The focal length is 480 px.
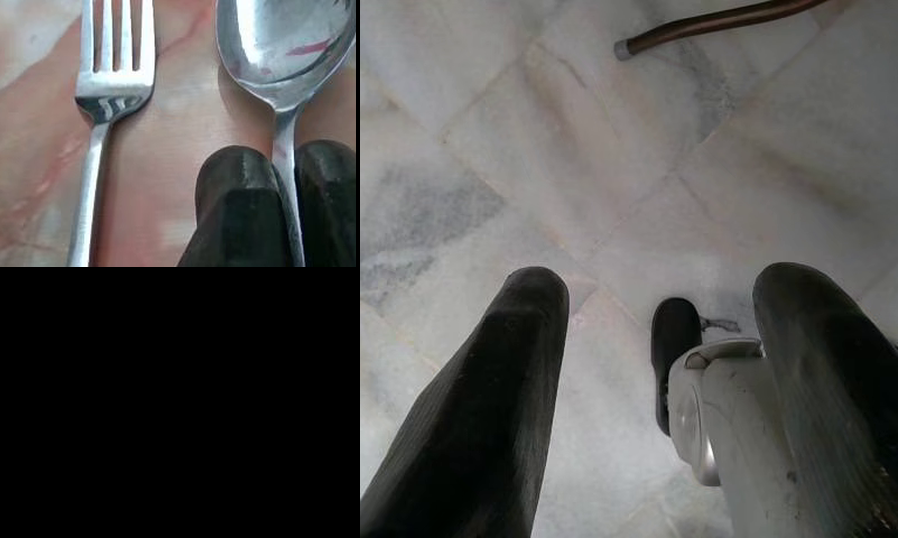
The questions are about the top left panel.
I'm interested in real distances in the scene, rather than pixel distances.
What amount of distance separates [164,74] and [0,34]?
0.190 ft

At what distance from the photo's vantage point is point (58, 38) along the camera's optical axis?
6.10 inches

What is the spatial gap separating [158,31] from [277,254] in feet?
0.331

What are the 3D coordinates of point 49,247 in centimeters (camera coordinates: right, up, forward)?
(-3.0, -2.7, 11.4)

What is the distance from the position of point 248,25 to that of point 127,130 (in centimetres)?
4.5

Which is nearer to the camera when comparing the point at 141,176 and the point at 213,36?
the point at 141,176

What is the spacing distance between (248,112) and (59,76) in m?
0.058

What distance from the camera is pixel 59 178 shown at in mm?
125

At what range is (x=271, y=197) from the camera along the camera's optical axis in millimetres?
79

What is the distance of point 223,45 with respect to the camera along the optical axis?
140 mm

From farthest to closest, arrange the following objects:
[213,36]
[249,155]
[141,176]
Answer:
[213,36], [141,176], [249,155]

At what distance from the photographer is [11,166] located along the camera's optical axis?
0.129 metres

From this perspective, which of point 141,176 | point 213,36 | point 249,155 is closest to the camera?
point 249,155

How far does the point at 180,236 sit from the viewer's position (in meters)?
0.110

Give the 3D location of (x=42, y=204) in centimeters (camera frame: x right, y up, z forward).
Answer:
(-3.4, -1.8, 12.1)

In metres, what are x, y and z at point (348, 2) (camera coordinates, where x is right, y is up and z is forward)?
(0.045, 0.034, 0.125)

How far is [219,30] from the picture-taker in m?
0.142

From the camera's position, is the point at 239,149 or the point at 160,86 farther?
the point at 160,86

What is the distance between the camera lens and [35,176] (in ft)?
0.412

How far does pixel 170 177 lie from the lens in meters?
0.119
